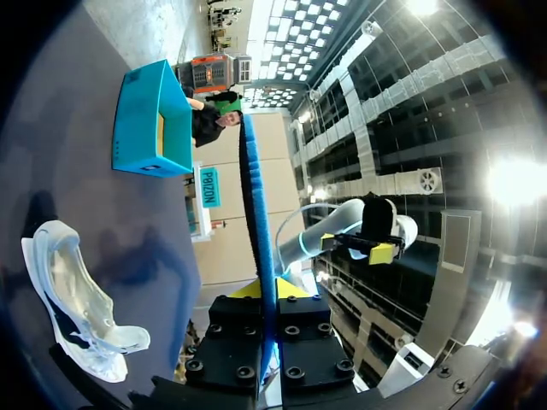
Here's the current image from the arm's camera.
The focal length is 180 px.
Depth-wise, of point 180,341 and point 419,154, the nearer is point 180,341.
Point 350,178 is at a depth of 16.4 ft.
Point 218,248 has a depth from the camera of 7.2 ft.
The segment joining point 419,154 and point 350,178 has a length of 7.7 ft.
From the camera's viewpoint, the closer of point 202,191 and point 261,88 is point 202,191.
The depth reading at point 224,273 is 7.0 ft.
